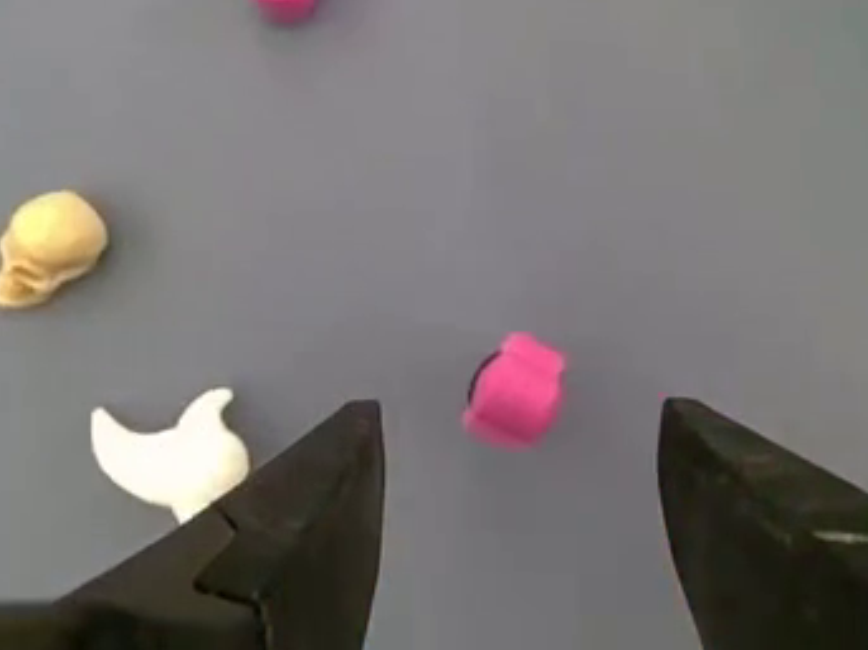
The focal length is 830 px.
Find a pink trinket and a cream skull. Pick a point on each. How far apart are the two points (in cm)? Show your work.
Pink trinket: at (514, 393), depth ≈ 11.7 cm
Cream skull: at (46, 249), depth ≈ 14.4 cm
Offset across the image ≈ 8.3 cm
Depth offset = 14.4 − 11.7 = 2.7 cm
Total distance = √(offset across the image² + depth offset²) = √(8.3² + 2.7²) = 8.7 cm
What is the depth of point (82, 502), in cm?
15.5
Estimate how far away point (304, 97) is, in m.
0.153
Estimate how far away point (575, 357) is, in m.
0.149
